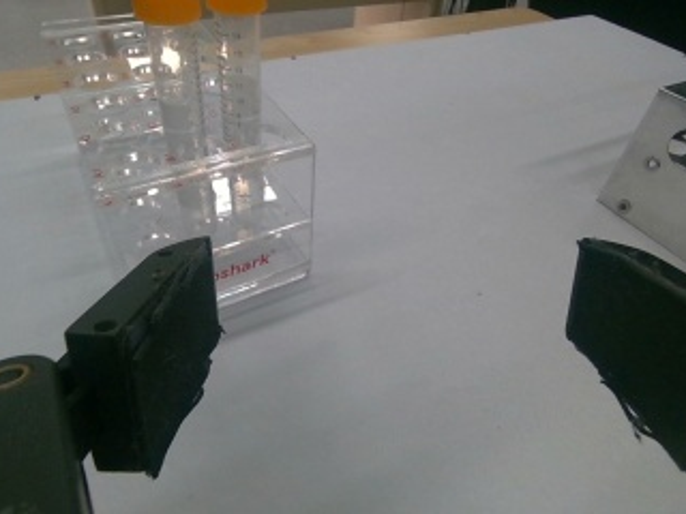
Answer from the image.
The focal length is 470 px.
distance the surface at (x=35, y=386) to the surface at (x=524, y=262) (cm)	23
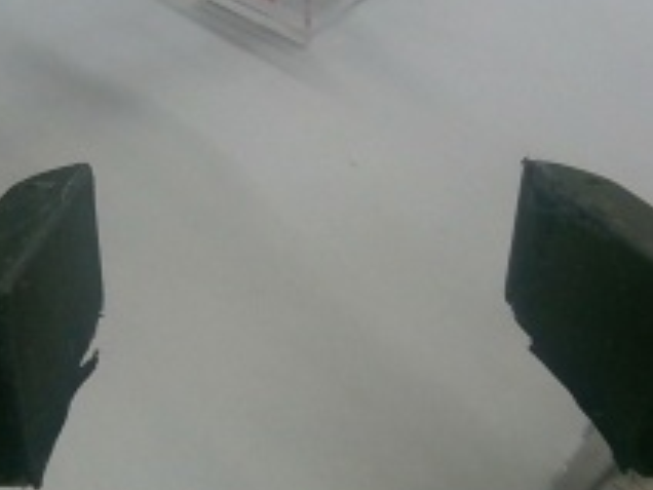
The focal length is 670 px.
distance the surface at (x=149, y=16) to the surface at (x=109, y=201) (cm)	13
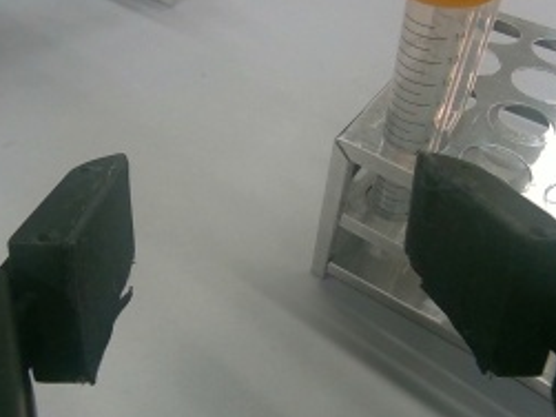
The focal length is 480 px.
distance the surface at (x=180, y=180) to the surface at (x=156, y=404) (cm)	10
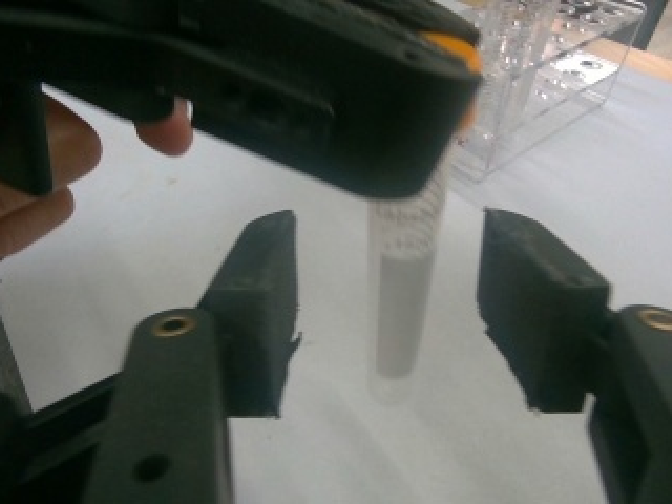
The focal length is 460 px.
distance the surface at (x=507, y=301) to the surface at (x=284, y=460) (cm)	12
